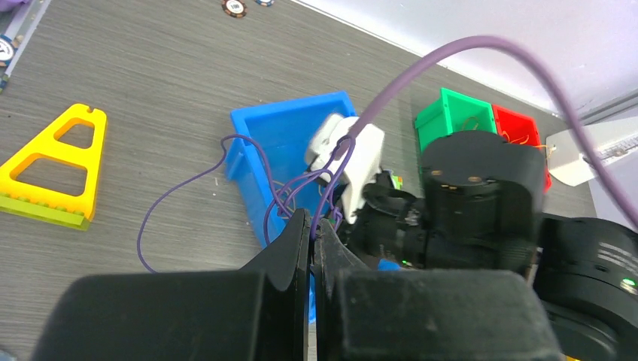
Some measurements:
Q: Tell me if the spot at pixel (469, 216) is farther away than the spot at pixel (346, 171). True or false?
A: false
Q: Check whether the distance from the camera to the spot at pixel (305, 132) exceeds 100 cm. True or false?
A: false
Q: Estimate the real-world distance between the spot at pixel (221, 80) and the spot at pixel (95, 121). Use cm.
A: 17 cm
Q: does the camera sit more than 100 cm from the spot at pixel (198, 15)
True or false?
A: false
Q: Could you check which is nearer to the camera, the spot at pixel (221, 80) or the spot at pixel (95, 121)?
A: the spot at pixel (95, 121)
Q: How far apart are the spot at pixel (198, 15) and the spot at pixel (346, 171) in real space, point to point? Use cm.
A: 41 cm
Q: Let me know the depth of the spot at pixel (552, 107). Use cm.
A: 83 cm
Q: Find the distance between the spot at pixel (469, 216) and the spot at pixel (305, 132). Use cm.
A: 29 cm
